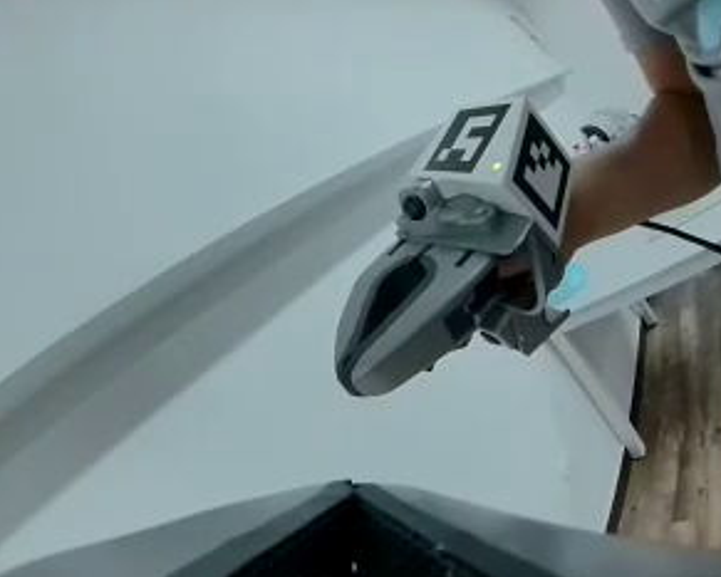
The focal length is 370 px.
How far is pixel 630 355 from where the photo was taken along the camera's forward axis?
1.55m

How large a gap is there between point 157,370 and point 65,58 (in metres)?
0.72

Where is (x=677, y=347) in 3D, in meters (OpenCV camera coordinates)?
(1.539, 0.284, 1.495)

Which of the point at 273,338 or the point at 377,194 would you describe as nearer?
the point at 273,338

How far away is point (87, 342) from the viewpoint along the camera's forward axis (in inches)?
20.86

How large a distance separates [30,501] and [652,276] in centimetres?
151.1

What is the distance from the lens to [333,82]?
3.326ft

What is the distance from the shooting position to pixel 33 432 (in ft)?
1.56

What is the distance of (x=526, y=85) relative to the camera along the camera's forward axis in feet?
6.49

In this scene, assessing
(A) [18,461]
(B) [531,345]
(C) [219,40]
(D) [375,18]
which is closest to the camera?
(B) [531,345]

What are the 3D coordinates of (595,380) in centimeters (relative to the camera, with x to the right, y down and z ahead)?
(86.2, 33.3, 122.2)

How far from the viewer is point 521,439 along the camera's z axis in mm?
1001

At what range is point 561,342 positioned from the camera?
1.22m

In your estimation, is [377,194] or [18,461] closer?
[18,461]

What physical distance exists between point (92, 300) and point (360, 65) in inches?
42.13

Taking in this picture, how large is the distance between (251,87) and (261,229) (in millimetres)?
385

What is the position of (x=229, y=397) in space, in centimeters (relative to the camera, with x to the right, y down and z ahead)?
(-25.1, 20.9, 67.5)

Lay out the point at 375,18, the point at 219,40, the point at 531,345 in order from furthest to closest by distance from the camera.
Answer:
the point at 375,18, the point at 219,40, the point at 531,345

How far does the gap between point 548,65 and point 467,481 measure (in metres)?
3.21

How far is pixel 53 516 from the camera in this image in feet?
1.45

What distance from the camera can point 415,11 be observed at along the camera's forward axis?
164.0cm

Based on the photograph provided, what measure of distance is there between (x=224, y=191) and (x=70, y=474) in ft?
1.89

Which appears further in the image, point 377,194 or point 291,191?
point 377,194
